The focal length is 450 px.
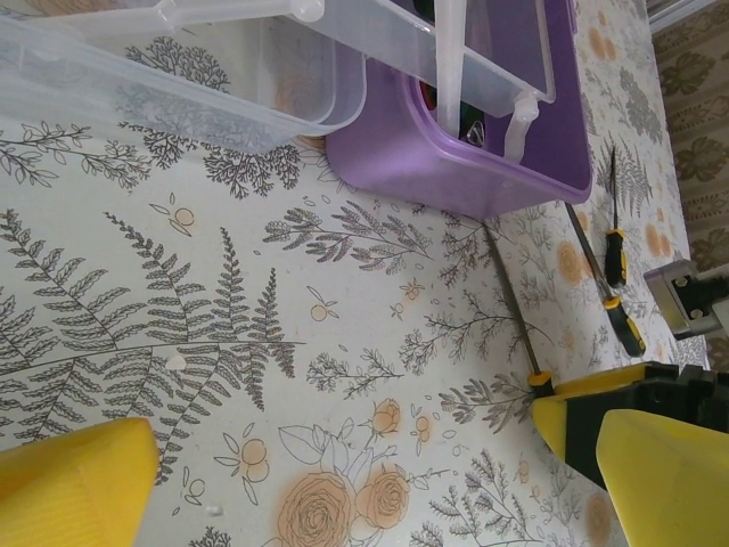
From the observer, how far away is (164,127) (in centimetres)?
17.8

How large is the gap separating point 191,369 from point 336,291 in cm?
7.8

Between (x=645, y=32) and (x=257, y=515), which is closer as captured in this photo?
(x=257, y=515)

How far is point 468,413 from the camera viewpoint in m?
0.27

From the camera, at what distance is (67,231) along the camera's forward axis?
0.500ft

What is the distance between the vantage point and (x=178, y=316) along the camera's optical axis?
17.1cm

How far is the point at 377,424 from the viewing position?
0.728ft

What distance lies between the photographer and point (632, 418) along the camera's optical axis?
0.08 meters

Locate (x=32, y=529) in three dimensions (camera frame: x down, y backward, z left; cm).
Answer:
(3.6, -6.3, 4.8)

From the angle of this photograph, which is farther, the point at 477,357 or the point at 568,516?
the point at 568,516

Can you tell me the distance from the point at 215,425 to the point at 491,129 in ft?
0.81

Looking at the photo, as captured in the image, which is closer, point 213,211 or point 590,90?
point 213,211

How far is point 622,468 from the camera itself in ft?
0.28

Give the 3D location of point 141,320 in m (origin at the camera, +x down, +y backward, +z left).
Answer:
(0.017, -0.163, 0.084)

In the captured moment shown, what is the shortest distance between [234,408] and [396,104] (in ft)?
0.45

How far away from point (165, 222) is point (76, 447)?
11.2cm

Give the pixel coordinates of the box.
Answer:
(456, 171)

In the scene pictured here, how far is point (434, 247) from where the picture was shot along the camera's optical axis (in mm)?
271
